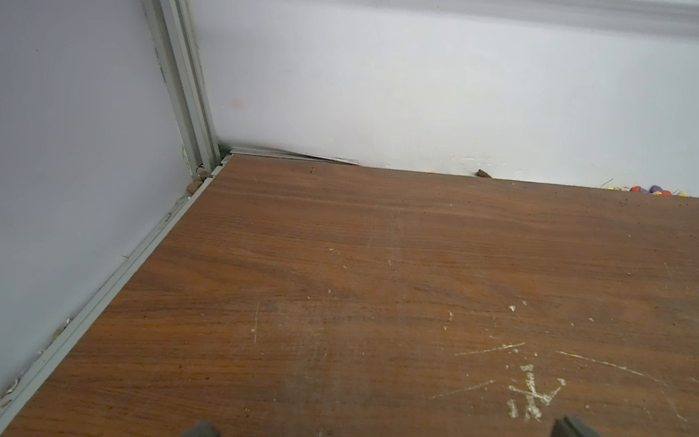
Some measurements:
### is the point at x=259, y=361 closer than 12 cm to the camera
No.

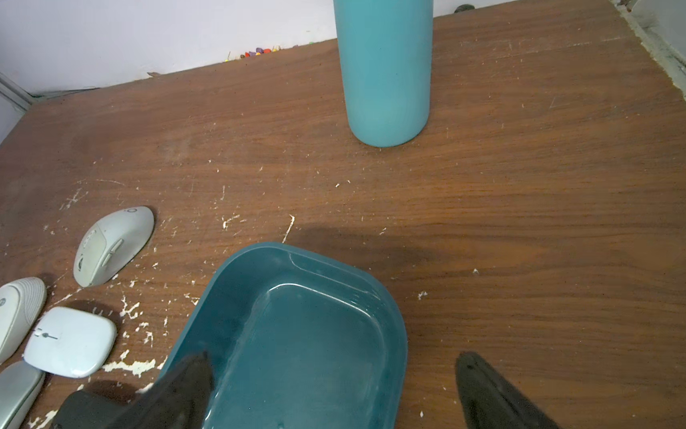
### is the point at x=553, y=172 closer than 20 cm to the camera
No.

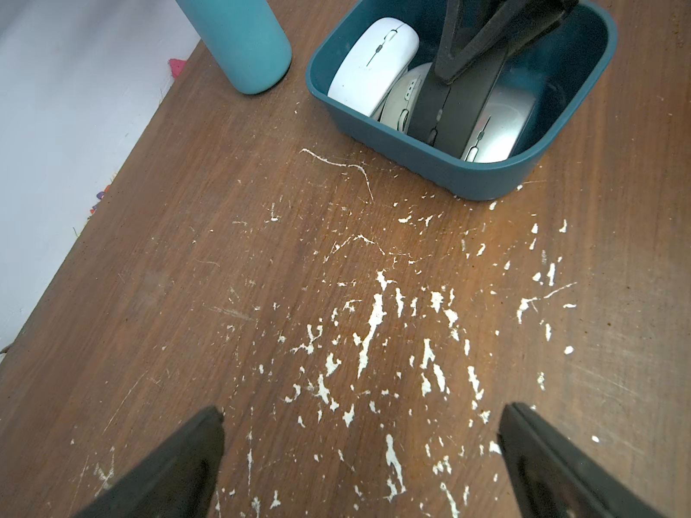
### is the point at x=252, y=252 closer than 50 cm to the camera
Yes.

